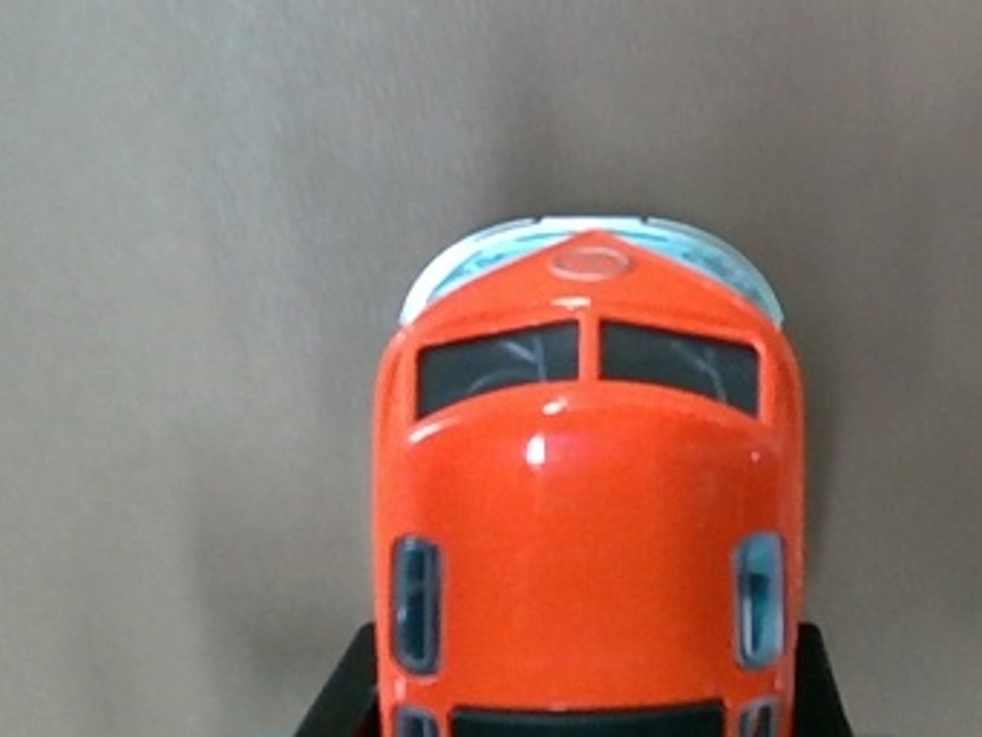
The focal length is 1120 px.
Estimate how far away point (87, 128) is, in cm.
15.0
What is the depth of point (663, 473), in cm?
11.0
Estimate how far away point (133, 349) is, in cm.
15.5
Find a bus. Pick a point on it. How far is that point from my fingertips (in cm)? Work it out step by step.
Where the fingertips would meet: at (586, 679), depth ≈ 16.4 cm
Bus: at (586, 401), depth ≈ 11.0 cm
Forward = object depth - fingertip depth = 11.0 - 16.4 = -5.4 cm
Right of the fingertips ≈ 0.3 cm
Down from the fingertips ≈ -4.8 cm
Straight-line distance = √(forward² + right² + down²) = √((-5.4)² + 0.3² + (-4.8)²) = 7.2 cm
